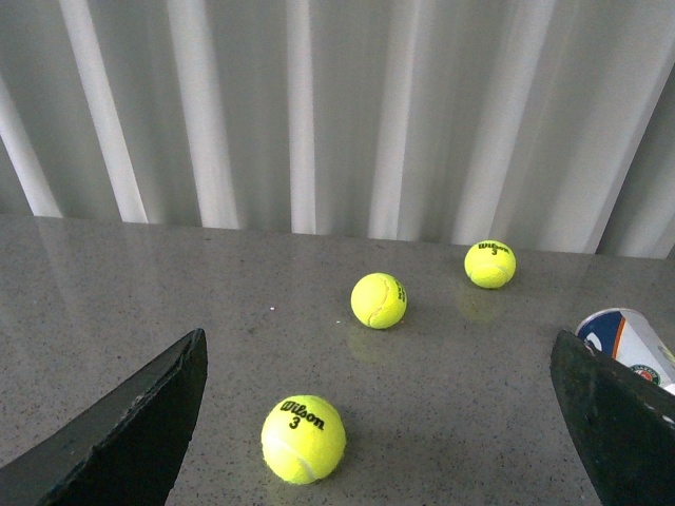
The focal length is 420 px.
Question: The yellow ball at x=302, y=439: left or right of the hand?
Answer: Left

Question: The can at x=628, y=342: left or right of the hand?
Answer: Right

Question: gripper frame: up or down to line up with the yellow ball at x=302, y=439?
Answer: Down

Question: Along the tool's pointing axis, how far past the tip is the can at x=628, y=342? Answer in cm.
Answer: 19.4 centimetres

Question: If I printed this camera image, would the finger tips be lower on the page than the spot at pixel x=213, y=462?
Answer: No

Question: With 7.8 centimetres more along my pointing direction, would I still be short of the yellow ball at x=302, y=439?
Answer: Yes

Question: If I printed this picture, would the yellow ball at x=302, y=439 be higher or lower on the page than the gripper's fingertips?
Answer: Lower

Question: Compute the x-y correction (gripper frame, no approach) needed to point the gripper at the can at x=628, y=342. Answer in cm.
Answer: Right: 23.9 centimetres; down: 16.9 centimetres

